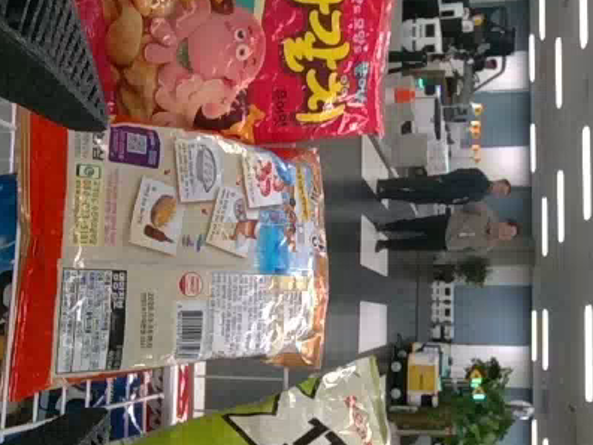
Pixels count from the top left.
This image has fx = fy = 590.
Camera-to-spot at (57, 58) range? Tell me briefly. I'd say 13.6 centimetres.
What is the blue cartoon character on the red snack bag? The cartoon character on the red bag is pink, not blue, and looks like an octopus.
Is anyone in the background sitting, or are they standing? Standing
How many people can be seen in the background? Two people
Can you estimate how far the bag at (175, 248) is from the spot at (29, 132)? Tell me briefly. Looks like 9.9 centimetres.
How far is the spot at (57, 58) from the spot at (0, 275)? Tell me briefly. Roughly 36.8 centimetres in a straight line.
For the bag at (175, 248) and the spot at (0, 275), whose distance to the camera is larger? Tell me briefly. The spot at (0, 275) is deeper.
